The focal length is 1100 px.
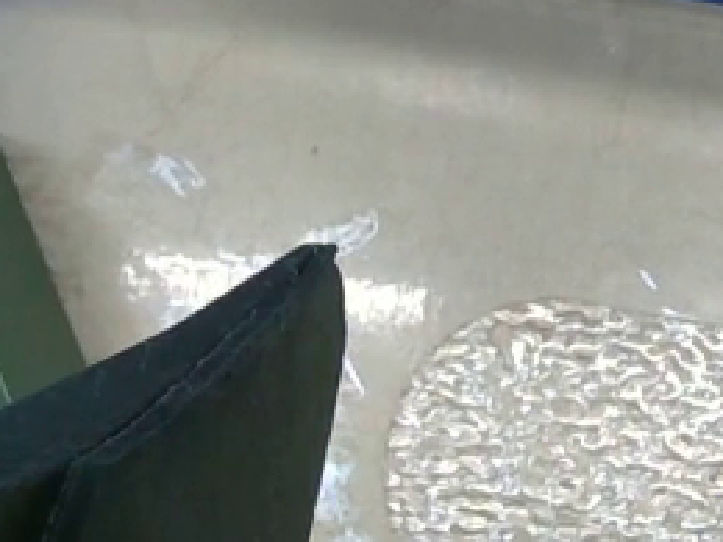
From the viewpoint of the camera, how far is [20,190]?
1.556 feet

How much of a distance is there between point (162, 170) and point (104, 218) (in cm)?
2.9

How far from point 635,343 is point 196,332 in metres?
0.296

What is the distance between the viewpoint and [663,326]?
1.265ft

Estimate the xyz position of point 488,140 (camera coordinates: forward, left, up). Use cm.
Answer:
(41.9, -4.8, 5.0)

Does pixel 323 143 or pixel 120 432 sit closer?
pixel 120 432

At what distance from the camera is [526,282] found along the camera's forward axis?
40.4 centimetres

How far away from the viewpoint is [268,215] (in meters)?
0.440

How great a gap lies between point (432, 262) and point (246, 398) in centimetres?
30.6

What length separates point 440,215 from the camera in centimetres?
41.9

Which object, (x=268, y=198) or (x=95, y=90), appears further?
(x=95, y=90)

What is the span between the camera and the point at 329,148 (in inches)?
17.23

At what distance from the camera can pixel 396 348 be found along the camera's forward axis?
415 mm

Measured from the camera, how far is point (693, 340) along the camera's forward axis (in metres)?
0.381

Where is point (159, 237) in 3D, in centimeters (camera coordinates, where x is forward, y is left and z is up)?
(45.2, 7.7, 1.4)

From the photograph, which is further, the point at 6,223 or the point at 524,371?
the point at 6,223

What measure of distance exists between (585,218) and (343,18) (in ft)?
0.429

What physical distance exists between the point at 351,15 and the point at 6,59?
150 millimetres

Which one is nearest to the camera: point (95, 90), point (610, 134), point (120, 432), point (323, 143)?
point (120, 432)

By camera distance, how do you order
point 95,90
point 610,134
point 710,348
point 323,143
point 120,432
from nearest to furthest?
point 120,432 → point 710,348 → point 610,134 → point 323,143 → point 95,90

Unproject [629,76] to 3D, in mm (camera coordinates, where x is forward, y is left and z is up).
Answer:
(406, -102, 74)

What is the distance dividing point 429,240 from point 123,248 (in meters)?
0.123

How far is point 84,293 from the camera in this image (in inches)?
18.00
